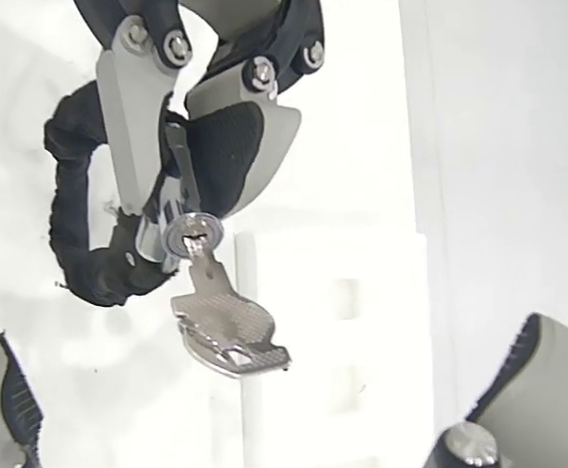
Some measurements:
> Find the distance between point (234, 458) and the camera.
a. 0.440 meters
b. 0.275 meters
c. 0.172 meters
a
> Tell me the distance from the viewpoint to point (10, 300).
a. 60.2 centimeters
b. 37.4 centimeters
b
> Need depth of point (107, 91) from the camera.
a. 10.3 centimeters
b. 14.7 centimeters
b
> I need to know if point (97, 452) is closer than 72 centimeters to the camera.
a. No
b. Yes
b
